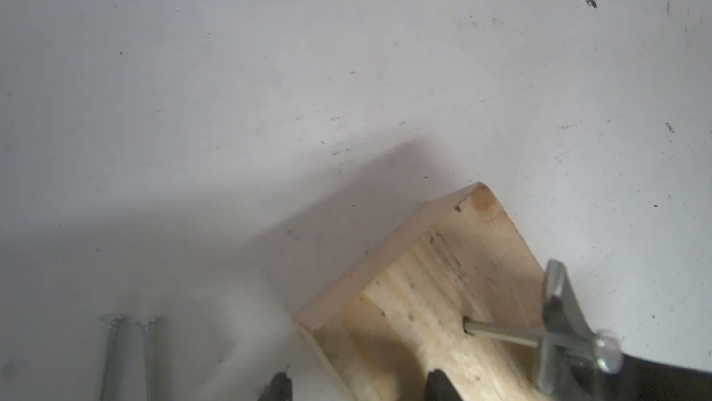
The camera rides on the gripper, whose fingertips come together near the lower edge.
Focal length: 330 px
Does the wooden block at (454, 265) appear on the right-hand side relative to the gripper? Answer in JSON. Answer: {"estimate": true}
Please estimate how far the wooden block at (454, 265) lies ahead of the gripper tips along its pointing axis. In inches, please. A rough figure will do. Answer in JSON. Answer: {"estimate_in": 1}
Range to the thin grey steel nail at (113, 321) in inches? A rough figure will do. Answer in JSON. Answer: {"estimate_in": 4}
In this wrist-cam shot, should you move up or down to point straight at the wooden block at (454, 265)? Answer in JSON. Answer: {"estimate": "up"}
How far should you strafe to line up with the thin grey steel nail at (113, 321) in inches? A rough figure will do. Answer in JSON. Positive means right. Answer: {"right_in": -3}
